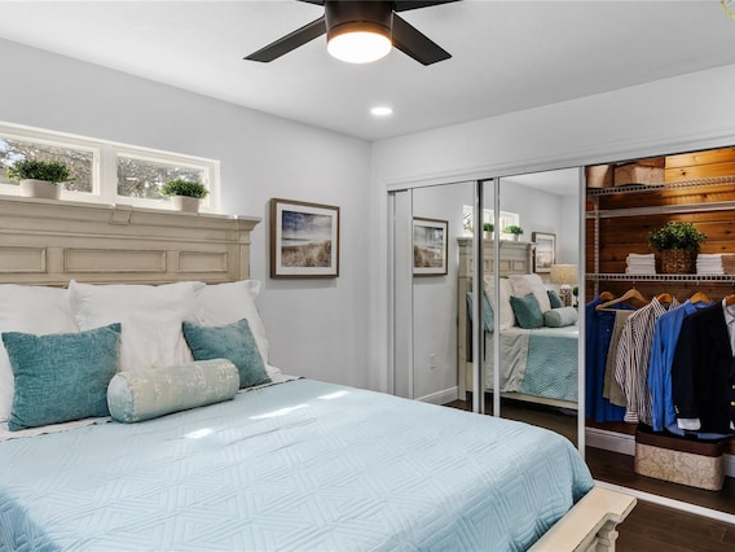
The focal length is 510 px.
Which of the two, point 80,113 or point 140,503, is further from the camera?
point 80,113

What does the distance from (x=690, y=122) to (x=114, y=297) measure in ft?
10.9

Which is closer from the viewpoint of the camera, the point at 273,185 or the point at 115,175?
the point at 115,175

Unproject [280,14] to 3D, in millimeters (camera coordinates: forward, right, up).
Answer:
(2320, -398, 1186)

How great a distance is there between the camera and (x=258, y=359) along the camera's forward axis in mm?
2815

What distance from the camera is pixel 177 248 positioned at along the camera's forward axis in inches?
125

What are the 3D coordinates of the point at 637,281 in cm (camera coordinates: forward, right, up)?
(362, 189, -4)

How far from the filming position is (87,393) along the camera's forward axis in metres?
2.13

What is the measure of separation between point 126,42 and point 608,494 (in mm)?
3060

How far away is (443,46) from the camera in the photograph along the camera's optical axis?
2.68m

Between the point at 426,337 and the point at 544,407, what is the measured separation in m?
1.11

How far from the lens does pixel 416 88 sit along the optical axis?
3.28 m

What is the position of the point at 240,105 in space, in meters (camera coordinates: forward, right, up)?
(3.61, -0.90, 1.20)

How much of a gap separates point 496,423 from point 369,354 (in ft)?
8.28

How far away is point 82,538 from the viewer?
1230 mm

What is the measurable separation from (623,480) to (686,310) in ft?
3.88

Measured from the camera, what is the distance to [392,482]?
1573mm

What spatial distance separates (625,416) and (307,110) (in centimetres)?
308

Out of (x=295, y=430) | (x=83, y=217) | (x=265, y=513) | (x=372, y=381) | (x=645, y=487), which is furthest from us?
(x=372, y=381)

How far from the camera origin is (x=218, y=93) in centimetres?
337

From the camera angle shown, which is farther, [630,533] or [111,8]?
[630,533]

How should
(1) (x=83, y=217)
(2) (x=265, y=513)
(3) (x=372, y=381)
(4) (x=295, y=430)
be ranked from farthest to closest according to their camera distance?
(3) (x=372, y=381) → (1) (x=83, y=217) → (4) (x=295, y=430) → (2) (x=265, y=513)

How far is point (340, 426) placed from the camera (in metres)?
2.10
